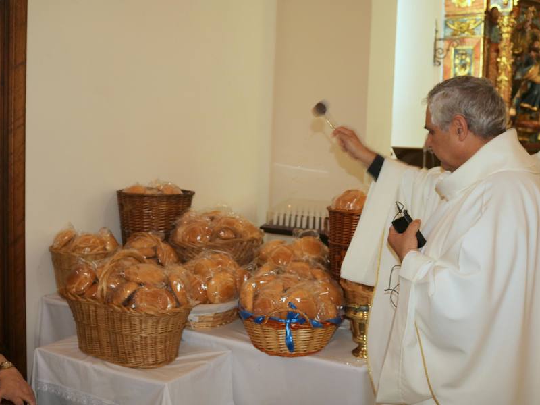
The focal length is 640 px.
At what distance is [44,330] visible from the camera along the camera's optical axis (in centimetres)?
363

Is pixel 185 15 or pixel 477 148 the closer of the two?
pixel 477 148

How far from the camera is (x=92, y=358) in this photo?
2988mm

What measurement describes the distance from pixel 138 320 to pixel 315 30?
364 cm

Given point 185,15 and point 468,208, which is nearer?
point 468,208

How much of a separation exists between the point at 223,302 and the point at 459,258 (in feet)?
4.73

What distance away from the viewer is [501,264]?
216 centimetres

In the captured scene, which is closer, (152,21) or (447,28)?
(152,21)

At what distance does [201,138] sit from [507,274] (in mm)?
3200

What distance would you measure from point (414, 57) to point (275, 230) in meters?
4.36

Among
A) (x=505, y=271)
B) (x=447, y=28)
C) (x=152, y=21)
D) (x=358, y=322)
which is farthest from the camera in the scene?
(x=447, y=28)

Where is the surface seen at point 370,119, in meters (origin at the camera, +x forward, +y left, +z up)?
(5.68, -0.89, 0.73)

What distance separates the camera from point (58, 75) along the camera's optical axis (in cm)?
369

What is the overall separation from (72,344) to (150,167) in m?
1.61

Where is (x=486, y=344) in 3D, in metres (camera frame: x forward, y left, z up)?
(2.21, -0.75, -0.49)

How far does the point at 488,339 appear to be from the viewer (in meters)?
2.21

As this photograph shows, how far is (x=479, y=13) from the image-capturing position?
30.4 ft

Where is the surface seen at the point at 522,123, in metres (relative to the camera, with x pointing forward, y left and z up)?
(10.05, -3.97, 1.24)

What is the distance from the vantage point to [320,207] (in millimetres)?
5593

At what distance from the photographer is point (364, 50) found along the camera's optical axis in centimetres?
551

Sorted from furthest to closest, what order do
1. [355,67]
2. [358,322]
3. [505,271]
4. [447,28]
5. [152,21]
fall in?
[447,28] > [355,67] > [152,21] > [358,322] > [505,271]

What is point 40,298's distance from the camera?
3681 mm

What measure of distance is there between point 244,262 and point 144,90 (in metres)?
1.39
